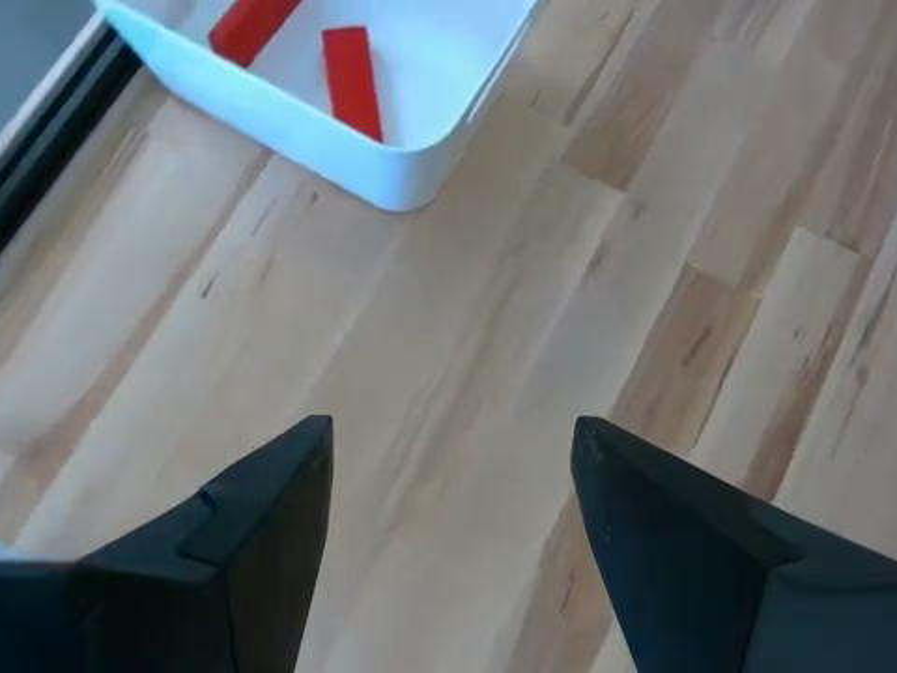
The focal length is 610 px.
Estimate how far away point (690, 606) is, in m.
0.072
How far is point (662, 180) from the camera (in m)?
0.326
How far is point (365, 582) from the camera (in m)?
0.285
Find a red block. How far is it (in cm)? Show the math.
Position in the image: (348, 43)
Endpoints: (329, 89), (375, 82)
Size in the image = sqrt((375 - 329)^2 + (89 - 82)^2) = 47 px
Physical size ≈ 2.5 cm
Distance = focal length * physical size / size in the image = 610 * 2.5 / 47 = 32.4 cm
